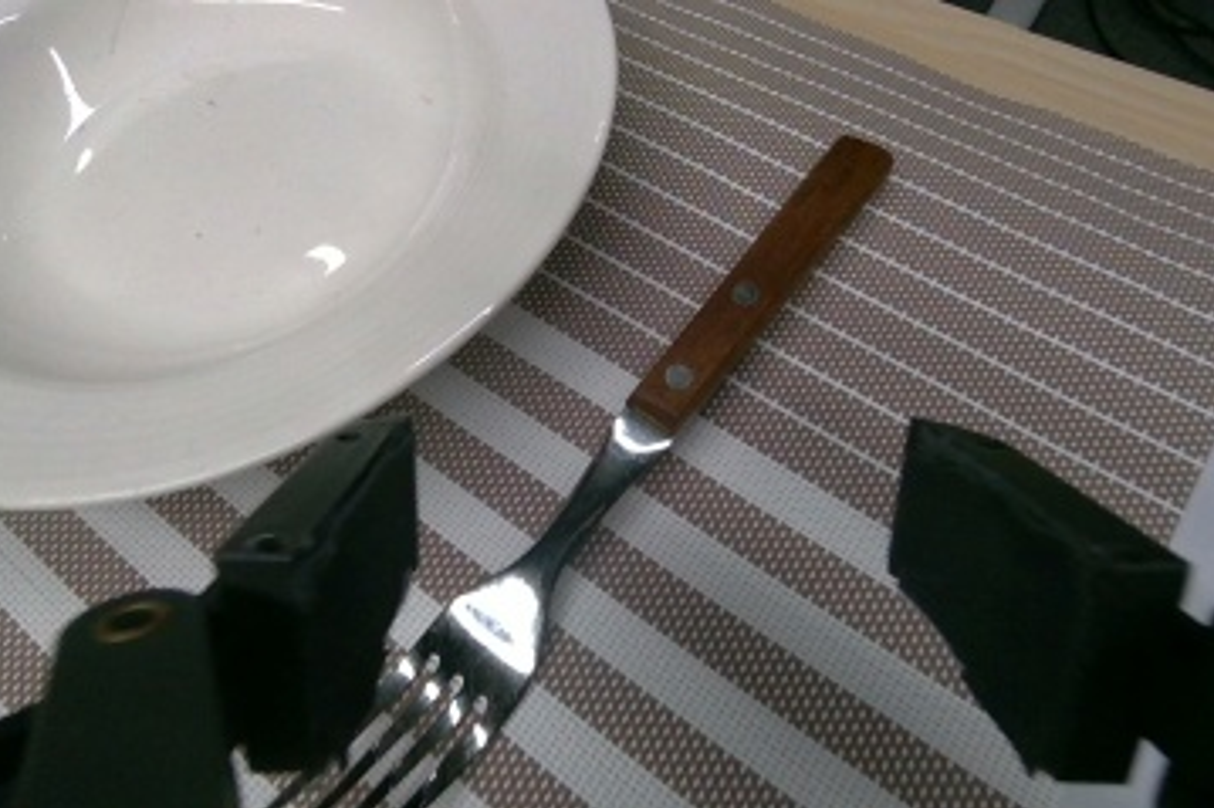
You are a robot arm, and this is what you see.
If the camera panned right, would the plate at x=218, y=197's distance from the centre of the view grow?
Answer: yes
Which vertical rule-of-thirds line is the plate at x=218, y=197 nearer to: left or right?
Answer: left
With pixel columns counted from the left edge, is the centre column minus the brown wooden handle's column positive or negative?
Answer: negative
